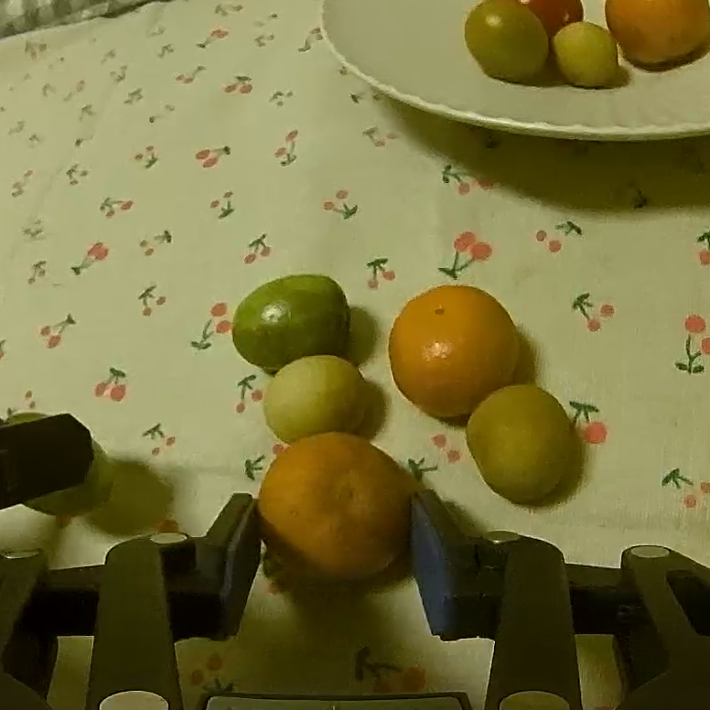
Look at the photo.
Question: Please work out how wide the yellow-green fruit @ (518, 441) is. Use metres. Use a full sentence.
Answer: The yellow-green fruit @ (518, 441) measures 0.025m across.

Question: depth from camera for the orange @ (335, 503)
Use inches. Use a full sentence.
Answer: The orange @ (335, 503) appears at a camera distance of 5.0in.

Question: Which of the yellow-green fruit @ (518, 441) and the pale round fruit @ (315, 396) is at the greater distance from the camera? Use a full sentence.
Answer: For the yellow-green fruit @ (518, 441) versus the pale round fruit @ (315, 396), the deeper object is the pale round fruit.

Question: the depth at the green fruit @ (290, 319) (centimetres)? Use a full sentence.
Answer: The estimated depth of the green fruit @ (290, 319) from the camera is 18.7cm.

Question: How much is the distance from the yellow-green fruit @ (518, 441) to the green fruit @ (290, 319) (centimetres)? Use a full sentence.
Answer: The estimated distance from the green fruit @ (290, 319) to the yellow-green fruit @ (518, 441) is 7.1cm.

